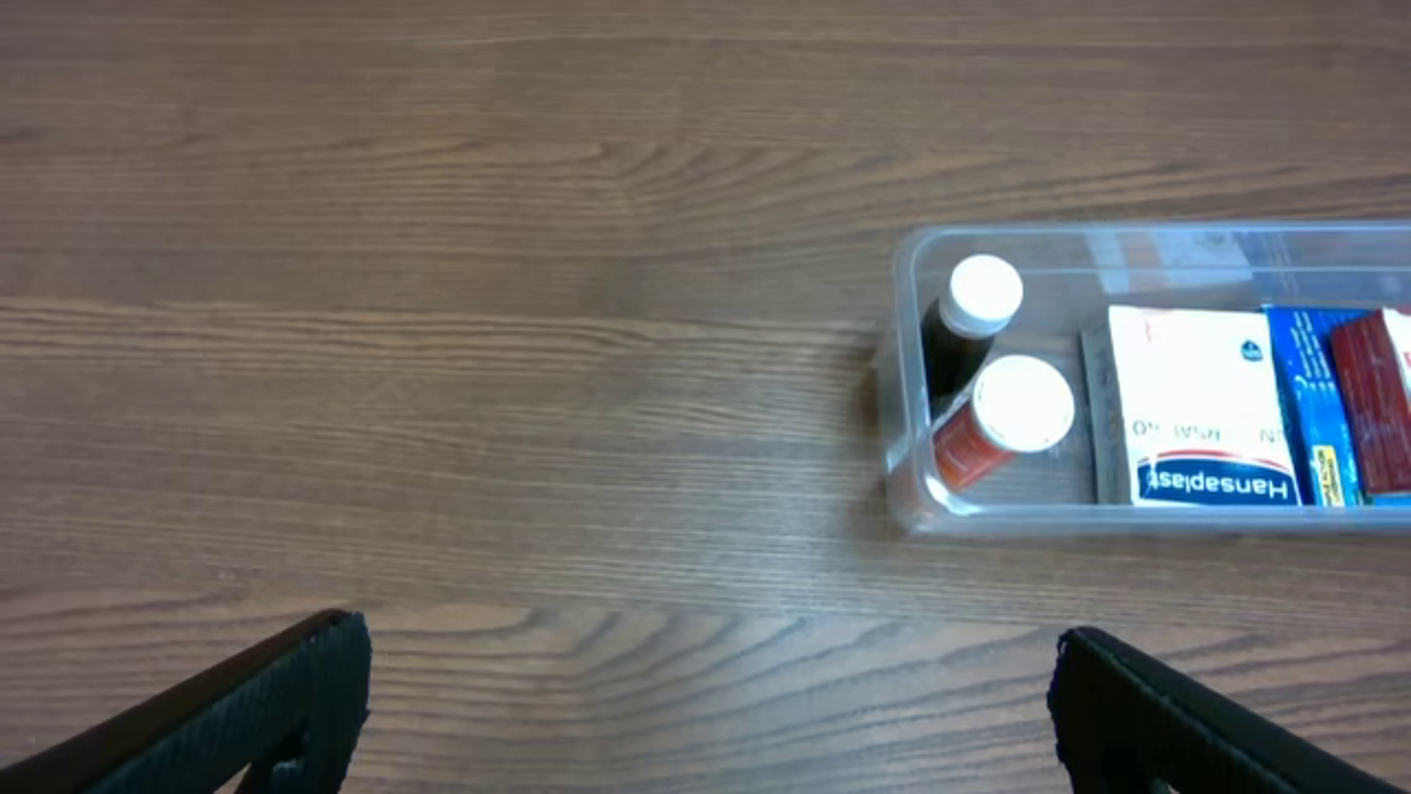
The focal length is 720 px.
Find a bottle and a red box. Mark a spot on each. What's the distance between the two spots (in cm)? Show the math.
Bottle: pixel (1010, 422), depth ≈ 24.5 cm
Red box: pixel (1374, 338), depth ≈ 33.7 cm
Difference in the image plane ≈ 21.6 cm
Depth difference = 33.7 − 24.5 = 9.2 cm
Total distance = √(difference in the image plane² + depth difference²) = √(21.6² + 9.2²) = 23.5 cm
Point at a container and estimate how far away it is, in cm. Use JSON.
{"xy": [1169, 265], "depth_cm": 34.2}
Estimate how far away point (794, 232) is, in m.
0.431
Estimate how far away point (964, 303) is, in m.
0.288
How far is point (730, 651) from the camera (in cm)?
35.2
